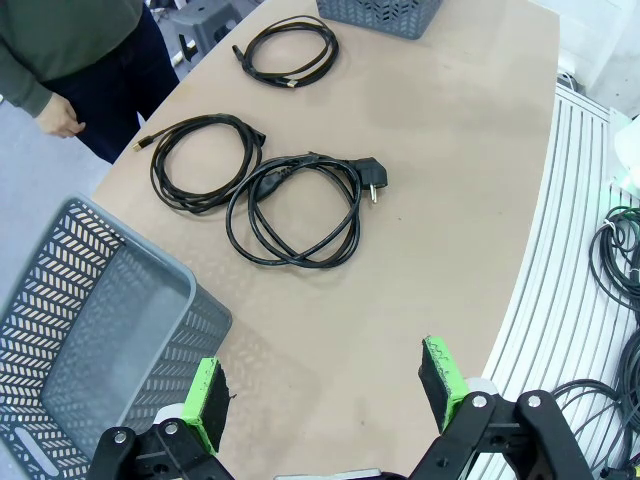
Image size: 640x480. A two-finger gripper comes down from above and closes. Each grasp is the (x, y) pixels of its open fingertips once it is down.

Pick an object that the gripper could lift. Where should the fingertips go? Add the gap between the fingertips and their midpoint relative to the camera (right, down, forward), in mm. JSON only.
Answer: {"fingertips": [[245, 230], [278, 220]], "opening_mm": 43, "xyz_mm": [-70, -23, 436]}

